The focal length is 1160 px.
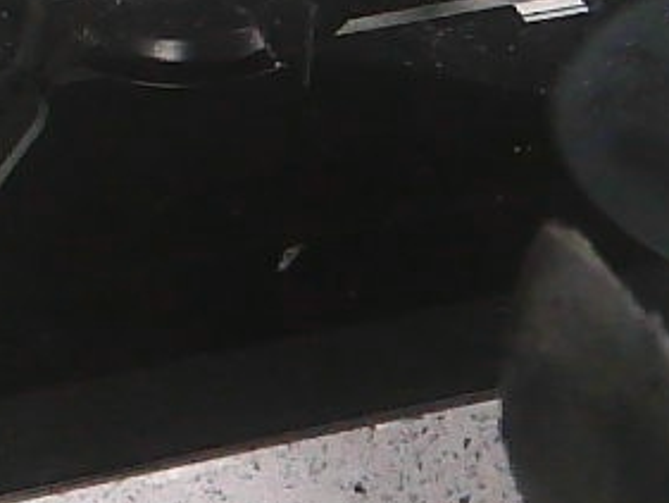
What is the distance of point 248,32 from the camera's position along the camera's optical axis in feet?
1.146

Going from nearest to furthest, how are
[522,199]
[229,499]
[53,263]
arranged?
[229,499], [53,263], [522,199]

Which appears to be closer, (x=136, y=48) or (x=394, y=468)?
(x=394, y=468)

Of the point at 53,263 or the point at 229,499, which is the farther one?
the point at 53,263

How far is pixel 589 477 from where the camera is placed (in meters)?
0.102

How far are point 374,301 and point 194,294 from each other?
47mm

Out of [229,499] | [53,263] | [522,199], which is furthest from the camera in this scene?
[522,199]

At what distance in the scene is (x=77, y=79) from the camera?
1.102 feet

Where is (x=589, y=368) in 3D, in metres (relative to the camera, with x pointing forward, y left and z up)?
(0.102, -0.021, -0.009)

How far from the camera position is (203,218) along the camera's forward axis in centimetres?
31.7

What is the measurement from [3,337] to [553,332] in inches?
8.49

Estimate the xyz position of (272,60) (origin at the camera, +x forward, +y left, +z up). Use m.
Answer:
(0.345, 0.018, 0.056)

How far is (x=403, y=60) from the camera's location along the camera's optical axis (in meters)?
0.349

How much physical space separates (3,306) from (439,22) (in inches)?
6.14

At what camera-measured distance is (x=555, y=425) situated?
10.8cm

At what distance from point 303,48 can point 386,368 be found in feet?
0.336

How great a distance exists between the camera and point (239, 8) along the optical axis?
13.91 inches

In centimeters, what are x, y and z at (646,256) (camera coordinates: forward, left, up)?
(32.4, -8.2, 0.0)

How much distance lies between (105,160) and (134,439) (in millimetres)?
80

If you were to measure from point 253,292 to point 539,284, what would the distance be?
0.662 feet

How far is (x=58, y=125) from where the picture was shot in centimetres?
32.8

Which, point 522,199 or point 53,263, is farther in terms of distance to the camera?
point 522,199

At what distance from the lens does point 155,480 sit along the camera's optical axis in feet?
0.937
